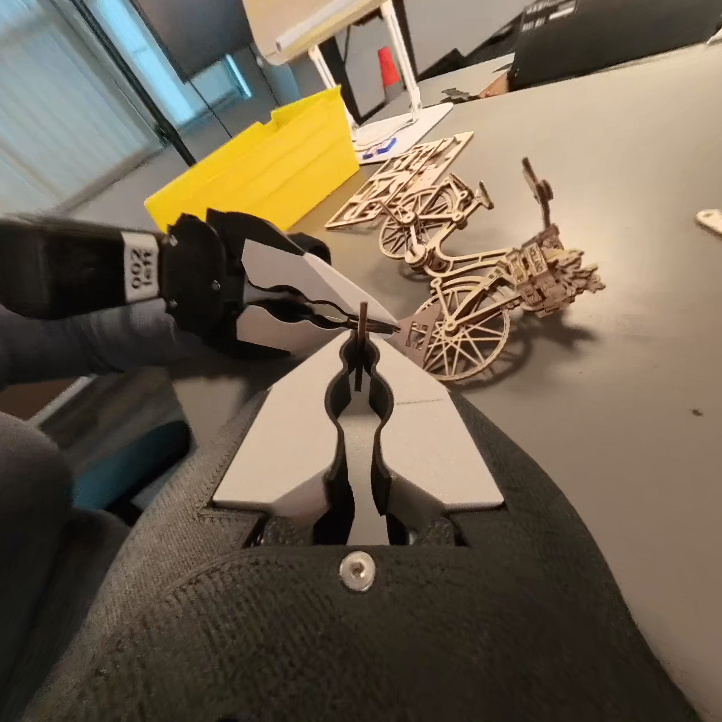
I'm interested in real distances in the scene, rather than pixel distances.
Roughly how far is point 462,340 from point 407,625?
0.157 m

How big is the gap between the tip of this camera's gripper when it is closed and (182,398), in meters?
0.221

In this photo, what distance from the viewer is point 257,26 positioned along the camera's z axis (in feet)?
1.581

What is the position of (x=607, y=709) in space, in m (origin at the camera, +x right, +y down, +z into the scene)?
(0.030, 0.043, 0.037)

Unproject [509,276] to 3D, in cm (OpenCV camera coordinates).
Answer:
(8.6, -4.9, 17.7)

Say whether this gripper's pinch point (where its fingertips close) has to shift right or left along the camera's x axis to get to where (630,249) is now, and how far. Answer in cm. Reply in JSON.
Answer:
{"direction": "right", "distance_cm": 16.6}

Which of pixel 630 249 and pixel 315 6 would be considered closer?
pixel 630 249

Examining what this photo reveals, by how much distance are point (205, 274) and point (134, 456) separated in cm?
33.4

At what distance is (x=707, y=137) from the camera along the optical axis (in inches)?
8.62

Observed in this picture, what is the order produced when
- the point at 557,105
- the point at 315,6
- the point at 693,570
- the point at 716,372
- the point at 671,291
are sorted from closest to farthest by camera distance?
the point at 693,570, the point at 716,372, the point at 671,291, the point at 557,105, the point at 315,6

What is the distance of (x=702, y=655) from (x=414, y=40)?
4136 millimetres

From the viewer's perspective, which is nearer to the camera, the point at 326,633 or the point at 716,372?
the point at 326,633

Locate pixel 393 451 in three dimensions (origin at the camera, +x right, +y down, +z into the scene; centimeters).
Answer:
(0.8, 2.3, 7.6)

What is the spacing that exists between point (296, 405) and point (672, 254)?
0.743ft

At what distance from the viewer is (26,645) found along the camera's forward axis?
6.34 inches

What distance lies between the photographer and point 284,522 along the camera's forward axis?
0.198ft

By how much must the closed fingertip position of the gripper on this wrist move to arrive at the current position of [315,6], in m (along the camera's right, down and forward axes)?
(-0.062, -0.472, 0.262)

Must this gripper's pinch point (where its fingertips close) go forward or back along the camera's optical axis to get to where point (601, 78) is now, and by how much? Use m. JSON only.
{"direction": "forward", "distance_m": 0.186}

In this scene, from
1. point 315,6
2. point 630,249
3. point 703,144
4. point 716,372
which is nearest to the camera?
point 716,372

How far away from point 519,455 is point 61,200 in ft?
9.659

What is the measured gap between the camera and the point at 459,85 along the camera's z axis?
0.540 meters

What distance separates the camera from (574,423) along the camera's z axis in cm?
14.1

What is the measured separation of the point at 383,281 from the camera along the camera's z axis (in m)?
0.271

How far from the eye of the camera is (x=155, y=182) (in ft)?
7.218

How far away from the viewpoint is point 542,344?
0.172 meters

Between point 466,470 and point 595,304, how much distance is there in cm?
16.1

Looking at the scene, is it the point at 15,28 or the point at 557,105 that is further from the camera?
the point at 15,28
